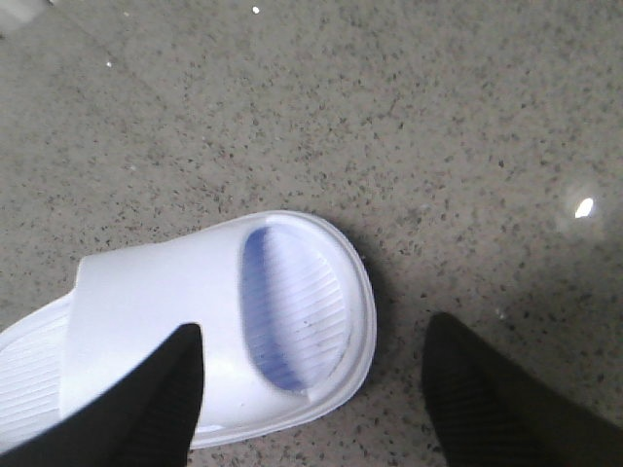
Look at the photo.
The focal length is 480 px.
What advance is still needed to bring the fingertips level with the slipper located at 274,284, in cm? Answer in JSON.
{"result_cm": 9.5}

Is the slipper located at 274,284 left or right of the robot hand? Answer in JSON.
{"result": "left"}

